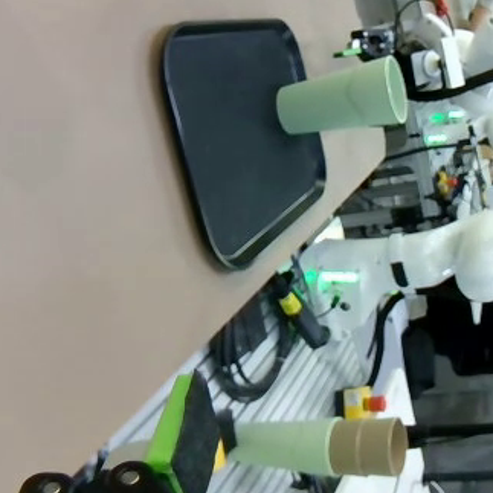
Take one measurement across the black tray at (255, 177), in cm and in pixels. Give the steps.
Real size: about 26.2 cm
Edge pixels: (220, 21), (271, 241)
Size in pixels = sqrt((271 - 220)^2 + (241 - 21)^2) = 226 px
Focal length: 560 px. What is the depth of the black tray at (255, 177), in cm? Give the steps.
Distance = focal length * real size / size in pixels = 560 * 26.2 / 226 = 64.9 cm
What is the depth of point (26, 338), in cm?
32.0
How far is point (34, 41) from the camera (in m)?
0.37
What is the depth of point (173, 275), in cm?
48.2
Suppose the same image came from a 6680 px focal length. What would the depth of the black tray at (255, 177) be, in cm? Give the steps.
Distance = focal length * real size / size in pixels = 6680 * 26.2 / 226 = 774.4 cm
